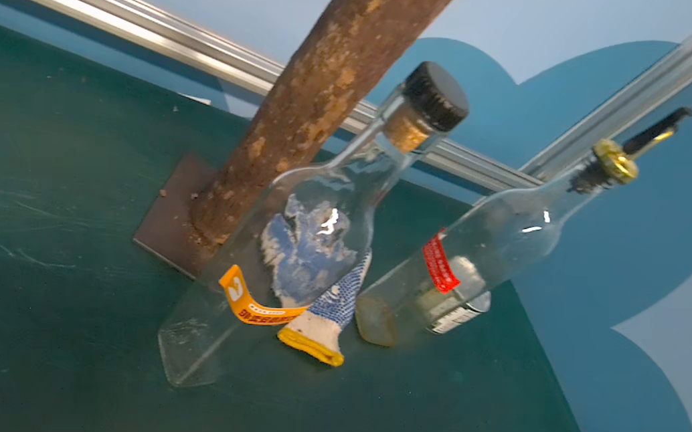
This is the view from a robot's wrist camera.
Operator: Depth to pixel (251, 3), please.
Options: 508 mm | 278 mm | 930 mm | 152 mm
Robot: 508 mm
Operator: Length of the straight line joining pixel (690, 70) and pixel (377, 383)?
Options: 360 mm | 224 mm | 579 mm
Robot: 579 mm
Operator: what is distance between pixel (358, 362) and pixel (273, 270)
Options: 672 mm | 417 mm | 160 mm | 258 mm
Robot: 258 mm
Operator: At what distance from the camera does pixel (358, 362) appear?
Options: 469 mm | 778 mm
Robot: 469 mm
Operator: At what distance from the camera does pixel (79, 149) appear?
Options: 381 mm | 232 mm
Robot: 381 mm
